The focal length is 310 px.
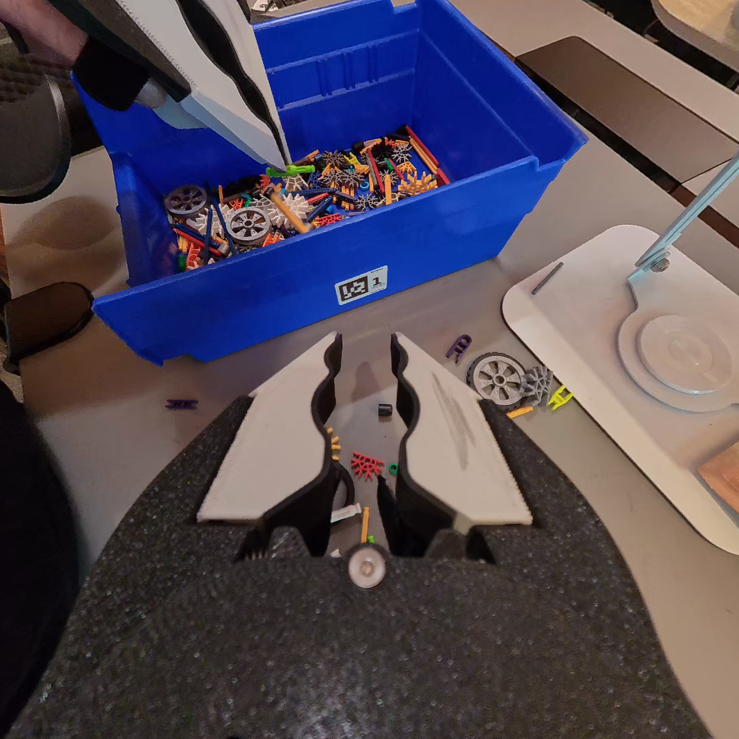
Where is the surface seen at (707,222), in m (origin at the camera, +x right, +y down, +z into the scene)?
(0.308, -0.134, 0.282)

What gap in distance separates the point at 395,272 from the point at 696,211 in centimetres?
18.4

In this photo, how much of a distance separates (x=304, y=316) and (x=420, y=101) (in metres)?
0.251

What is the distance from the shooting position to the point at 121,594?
0.168ft

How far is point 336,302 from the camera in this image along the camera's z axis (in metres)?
0.239

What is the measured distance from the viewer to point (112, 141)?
254 mm

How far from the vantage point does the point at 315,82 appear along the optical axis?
0.894 feet

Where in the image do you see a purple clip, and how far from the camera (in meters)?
(459, 346), 0.245 meters

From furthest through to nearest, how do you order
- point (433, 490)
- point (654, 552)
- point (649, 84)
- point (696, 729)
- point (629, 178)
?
1. point (649, 84)
2. point (629, 178)
3. point (654, 552)
4. point (433, 490)
5. point (696, 729)

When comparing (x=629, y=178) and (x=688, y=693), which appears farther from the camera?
(x=629, y=178)

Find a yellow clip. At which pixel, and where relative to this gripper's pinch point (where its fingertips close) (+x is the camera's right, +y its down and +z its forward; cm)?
(560,398), offset (13.6, 3.5, 7.0)

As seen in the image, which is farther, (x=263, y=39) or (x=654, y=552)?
(x=263, y=39)

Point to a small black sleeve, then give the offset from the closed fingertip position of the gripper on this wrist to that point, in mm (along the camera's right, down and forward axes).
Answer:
(385,410), offset (11, 44, 69)

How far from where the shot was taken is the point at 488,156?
9.74 inches

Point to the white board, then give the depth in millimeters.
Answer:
(580,340), 241 millimeters

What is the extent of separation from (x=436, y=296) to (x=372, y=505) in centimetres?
17.2

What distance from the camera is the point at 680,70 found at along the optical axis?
364mm

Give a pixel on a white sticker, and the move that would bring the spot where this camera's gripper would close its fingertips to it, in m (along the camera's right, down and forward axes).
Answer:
[361,285], offset (-0.007, -0.047, 0.076)

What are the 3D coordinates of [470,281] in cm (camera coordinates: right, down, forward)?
(8.8, -7.6, 26.8)

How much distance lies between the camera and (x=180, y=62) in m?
0.142

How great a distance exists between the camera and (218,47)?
0.531ft

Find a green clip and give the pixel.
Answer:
(393, 468)

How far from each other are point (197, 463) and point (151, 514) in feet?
0.044
